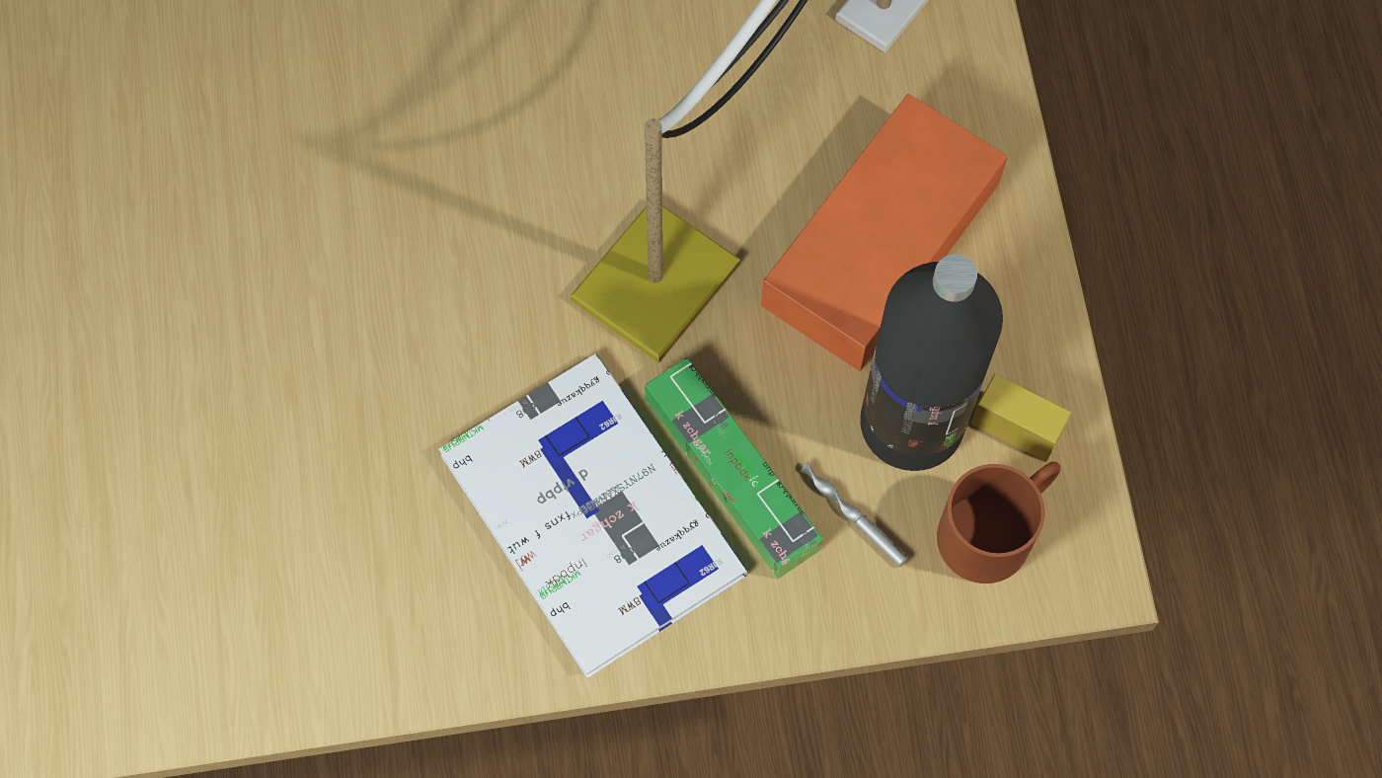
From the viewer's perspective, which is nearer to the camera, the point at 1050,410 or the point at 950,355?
the point at 950,355

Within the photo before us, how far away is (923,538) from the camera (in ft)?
6.124

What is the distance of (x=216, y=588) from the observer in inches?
72.71

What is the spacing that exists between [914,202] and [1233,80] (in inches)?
43.73

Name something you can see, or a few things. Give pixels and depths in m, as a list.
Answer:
- mug (993, 520): 1.868 m

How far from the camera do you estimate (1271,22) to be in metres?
2.905

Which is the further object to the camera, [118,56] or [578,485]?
[118,56]

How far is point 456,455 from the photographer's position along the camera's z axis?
1.870 m

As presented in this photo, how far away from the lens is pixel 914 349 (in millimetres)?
1664

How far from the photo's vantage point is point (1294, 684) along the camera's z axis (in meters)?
2.604

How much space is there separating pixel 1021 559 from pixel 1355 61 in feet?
4.391

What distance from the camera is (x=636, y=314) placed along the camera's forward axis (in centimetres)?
191.8

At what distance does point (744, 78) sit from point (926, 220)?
0.713ft

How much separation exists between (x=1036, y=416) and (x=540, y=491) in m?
0.409

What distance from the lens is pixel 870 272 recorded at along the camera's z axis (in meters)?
1.888

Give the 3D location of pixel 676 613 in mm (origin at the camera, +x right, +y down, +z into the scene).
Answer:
(-11, 180, 1825)

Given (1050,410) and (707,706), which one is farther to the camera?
(707,706)

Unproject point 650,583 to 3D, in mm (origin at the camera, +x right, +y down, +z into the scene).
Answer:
(-33, 157, 1834)
